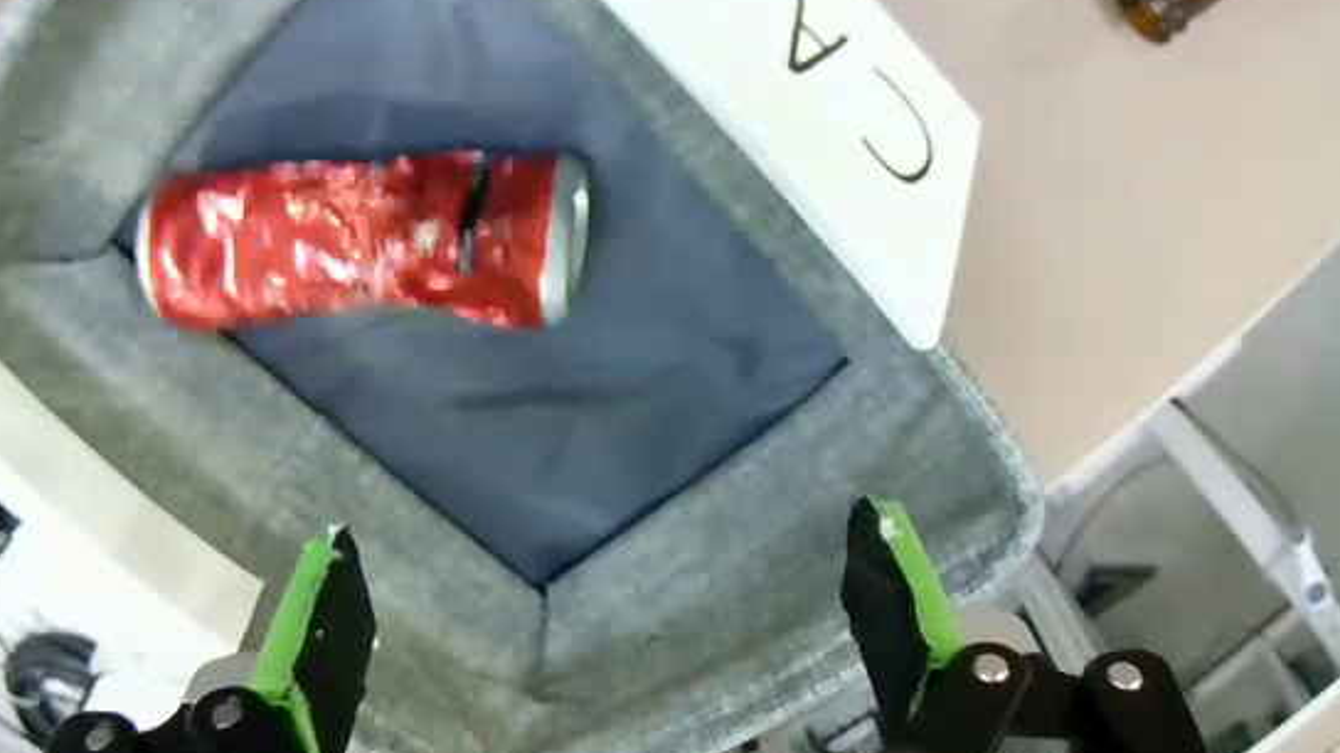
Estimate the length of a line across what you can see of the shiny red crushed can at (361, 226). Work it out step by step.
True size ≈ 4.2 cm
Edge pixels: (361, 164), (362, 307)
Size in the image = √((362 − 361)² + (307 − 164)²) = 143 px
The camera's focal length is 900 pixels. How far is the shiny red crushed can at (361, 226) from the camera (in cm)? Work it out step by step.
Depth = focal length × true size / size in the image = 900 × 4.2 / 143 = 26.4 cm
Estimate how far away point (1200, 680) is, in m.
1.62
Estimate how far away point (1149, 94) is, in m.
0.27
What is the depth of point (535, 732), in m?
0.33
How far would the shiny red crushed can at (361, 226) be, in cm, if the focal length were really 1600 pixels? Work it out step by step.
Depth = focal length × true size / size in the image = 1600 × 4.2 / 143 = 47.0 cm
